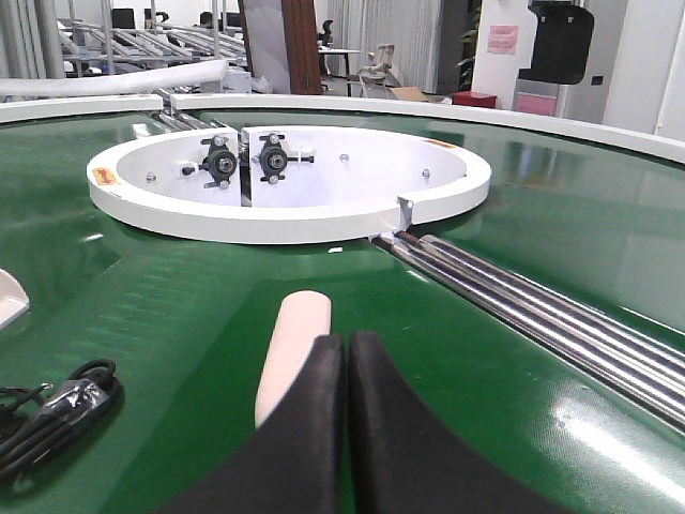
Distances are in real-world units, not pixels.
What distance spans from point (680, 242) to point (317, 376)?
74.7 centimetres

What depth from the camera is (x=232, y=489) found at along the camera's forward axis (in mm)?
62

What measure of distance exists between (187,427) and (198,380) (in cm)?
4.9

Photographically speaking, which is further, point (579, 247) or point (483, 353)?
point (579, 247)

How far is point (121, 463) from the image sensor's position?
320mm

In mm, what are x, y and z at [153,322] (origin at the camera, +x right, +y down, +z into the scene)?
(-165, 73, 465)

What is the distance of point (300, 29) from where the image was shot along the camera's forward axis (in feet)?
6.512

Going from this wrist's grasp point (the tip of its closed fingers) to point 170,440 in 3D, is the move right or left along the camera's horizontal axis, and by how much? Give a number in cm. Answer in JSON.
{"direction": "left", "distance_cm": 10.8}

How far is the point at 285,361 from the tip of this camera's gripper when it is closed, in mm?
211

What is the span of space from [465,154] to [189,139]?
51.8 centimetres

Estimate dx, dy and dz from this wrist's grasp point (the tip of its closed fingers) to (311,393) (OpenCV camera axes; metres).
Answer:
(-0.005, -0.004, -0.030)

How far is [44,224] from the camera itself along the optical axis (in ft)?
2.199

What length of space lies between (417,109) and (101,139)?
922mm

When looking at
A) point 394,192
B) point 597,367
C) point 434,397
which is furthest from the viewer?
point 394,192

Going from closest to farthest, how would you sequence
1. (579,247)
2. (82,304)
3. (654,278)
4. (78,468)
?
1. (78,468)
2. (82,304)
3. (654,278)
4. (579,247)

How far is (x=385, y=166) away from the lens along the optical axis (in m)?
1.112

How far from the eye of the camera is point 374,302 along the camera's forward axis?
512 mm

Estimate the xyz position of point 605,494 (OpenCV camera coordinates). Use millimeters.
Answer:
(152, 148, 308)

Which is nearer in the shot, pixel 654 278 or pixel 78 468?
pixel 78 468

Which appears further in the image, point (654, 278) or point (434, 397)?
point (654, 278)

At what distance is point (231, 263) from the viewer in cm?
57.7

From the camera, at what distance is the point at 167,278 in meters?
0.541

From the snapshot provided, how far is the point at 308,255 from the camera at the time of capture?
0.607 metres

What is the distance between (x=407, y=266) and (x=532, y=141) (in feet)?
2.826

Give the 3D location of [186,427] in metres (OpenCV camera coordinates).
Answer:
(-0.102, 0.124, 0.349)

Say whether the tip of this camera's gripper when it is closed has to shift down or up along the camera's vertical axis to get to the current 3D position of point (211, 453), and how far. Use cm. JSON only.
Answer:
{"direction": "down", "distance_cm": 10.2}

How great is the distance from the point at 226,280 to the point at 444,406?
266 mm
